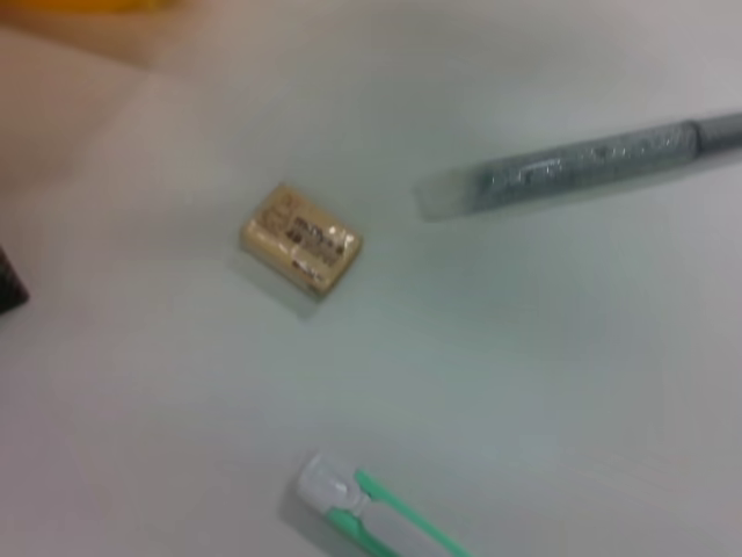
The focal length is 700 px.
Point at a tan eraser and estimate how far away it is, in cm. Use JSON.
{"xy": [302, 239], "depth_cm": 21.3}
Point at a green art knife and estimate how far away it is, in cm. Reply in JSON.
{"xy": [373, 519], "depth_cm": 19.1}
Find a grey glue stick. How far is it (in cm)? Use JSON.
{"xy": [579, 163], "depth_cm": 23.6}
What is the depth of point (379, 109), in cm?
24.5
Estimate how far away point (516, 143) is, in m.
0.249
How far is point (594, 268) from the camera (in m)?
0.237
